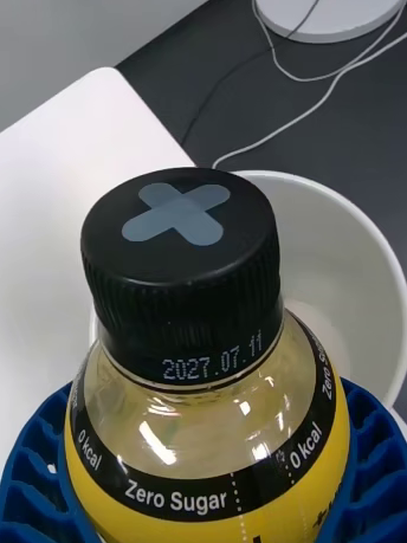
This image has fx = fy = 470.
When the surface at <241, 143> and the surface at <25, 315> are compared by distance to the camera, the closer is the surface at <25, 315>.
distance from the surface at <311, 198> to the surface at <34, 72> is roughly 1.591 metres
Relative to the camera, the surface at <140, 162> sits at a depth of 0.659 metres.
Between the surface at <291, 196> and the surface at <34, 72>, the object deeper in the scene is the surface at <34, 72>.
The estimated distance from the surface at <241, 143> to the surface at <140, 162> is 0.926 metres.
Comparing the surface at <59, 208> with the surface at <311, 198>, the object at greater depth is the surface at <59, 208>.
